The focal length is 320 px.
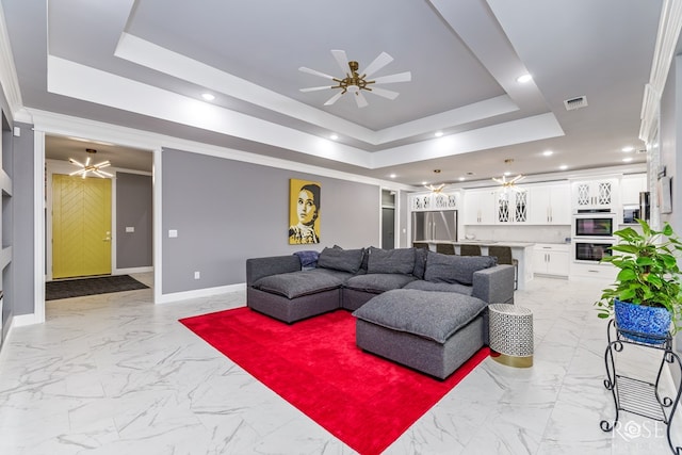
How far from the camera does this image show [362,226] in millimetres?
8109

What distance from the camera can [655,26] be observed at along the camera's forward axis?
7.43 feet

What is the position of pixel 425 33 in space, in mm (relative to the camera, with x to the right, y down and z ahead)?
(814, -1863, 3045)

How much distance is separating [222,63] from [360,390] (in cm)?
371

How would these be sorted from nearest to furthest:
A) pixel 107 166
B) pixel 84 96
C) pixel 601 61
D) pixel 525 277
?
pixel 601 61 → pixel 84 96 → pixel 525 277 → pixel 107 166

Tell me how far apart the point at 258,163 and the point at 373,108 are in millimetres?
2361

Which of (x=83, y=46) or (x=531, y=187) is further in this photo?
(x=531, y=187)

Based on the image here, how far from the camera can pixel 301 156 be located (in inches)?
230

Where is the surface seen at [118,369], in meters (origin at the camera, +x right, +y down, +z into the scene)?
(-1.84, 1.18, 2.63)

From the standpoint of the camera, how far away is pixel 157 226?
4.75 meters

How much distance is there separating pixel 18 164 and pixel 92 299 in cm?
229

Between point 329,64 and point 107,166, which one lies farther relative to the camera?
point 107,166

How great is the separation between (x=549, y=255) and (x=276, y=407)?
7.39m

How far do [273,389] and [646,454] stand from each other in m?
2.19

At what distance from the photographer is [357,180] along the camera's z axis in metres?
7.87

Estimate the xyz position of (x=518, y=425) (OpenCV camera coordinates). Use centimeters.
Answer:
(106, 118, 189)

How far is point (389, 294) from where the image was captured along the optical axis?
3084 mm

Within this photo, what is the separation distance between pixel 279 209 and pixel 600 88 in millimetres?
5016

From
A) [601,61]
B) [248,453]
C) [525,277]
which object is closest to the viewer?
[248,453]

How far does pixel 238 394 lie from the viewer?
2242mm

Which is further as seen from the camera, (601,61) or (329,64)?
(329,64)

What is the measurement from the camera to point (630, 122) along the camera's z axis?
410 cm

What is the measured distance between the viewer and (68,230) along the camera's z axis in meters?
7.25
